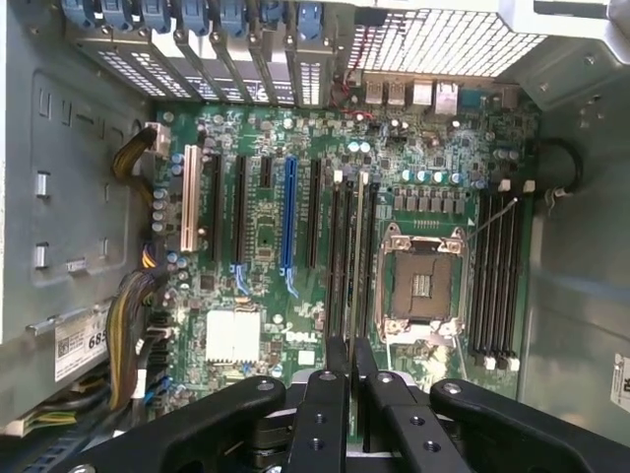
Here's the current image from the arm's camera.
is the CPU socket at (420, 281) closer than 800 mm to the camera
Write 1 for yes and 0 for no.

1

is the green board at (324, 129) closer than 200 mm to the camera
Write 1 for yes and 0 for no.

0

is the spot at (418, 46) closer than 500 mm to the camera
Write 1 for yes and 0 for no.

1

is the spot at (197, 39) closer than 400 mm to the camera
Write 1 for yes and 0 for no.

1

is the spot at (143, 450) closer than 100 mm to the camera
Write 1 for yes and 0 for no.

1

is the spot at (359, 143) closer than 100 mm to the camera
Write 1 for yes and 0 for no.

0

